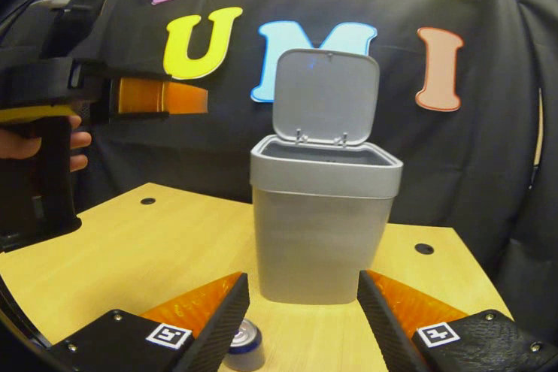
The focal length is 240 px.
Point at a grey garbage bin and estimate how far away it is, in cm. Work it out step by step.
Pixel: (326, 178)
Opposite edges: (250, 176), (400, 176)
Size in the image = 400 - 250 = 150 px
Physical size ≈ 17.9 cm
Depth = focal length × physical size / size in the image = 240 × 17.9 / 150 = 28.6 cm
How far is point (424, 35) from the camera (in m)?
0.543
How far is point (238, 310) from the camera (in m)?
0.112
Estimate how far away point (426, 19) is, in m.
0.526
